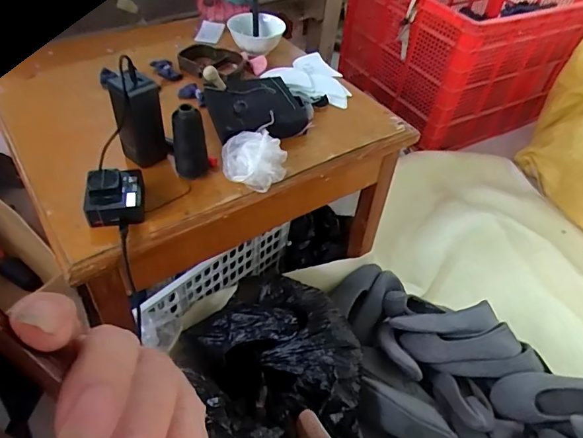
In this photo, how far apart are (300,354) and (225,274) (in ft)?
1.02

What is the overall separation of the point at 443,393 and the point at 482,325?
16.5 centimetres

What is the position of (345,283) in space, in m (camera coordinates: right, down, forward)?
(0.125, 0.150, 1.020)

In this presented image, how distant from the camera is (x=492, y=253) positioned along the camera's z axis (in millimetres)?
1277

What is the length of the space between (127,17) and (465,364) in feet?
4.33

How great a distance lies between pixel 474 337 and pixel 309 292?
1.183ft

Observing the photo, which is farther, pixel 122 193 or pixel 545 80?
pixel 545 80

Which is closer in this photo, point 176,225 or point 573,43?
point 176,225

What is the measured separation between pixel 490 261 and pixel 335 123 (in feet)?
2.48

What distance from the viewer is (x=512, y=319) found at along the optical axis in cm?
125.0

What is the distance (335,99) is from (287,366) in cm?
53.0

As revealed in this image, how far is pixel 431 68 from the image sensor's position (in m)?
1.64

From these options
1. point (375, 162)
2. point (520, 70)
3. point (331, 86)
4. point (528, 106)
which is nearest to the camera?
point (375, 162)

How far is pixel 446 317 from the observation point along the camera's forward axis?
0.95 metres

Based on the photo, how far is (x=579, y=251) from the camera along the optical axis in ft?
4.70

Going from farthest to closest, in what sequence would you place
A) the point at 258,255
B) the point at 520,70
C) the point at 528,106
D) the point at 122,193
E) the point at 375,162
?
1. the point at 528,106
2. the point at 520,70
3. the point at 258,255
4. the point at 375,162
5. the point at 122,193

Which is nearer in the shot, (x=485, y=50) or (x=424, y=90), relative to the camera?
(x=485, y=50)

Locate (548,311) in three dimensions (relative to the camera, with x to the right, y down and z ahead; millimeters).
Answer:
(722, 259, 1228)

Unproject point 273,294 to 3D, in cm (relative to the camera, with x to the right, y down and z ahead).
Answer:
(-3.6, 15.8, 91.2)

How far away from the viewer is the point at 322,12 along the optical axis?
138.8 centimetres

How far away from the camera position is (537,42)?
152.9 centimetres

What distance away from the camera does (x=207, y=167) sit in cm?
69.6

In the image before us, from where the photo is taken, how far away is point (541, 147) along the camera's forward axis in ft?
5.19
